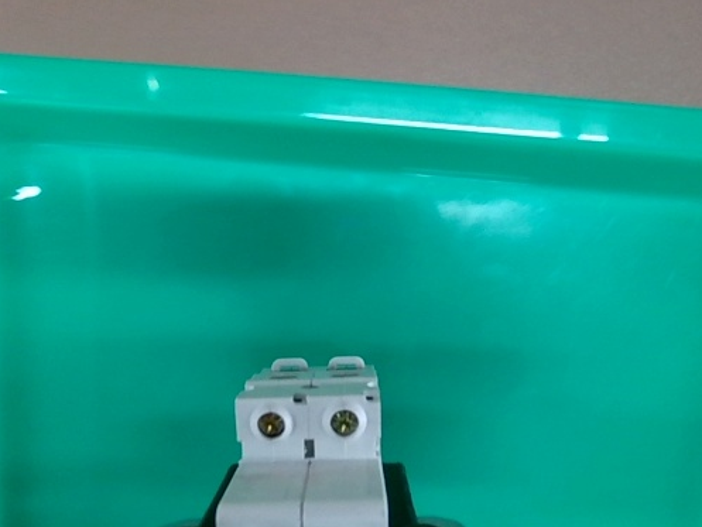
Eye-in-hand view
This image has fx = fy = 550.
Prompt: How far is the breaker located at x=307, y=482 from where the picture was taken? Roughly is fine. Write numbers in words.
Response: five inches

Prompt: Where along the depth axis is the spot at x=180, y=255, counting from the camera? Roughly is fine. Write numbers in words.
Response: eight inches

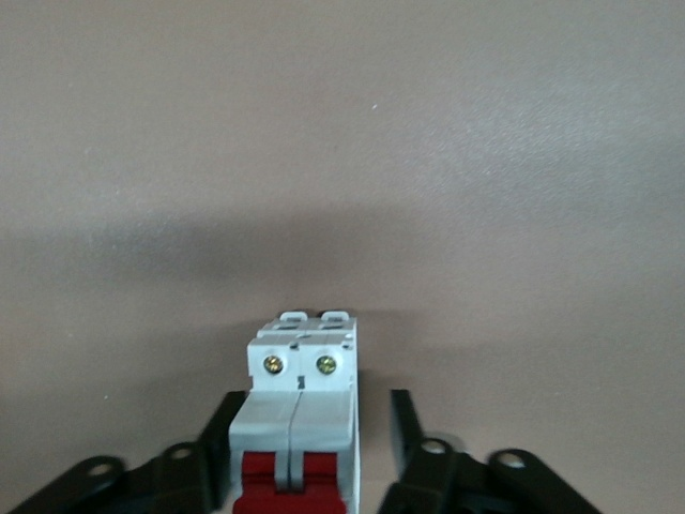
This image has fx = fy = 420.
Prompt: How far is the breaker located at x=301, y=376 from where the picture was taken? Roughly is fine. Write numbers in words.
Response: five inches

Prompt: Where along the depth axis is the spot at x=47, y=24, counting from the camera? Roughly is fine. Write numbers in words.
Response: seven inches

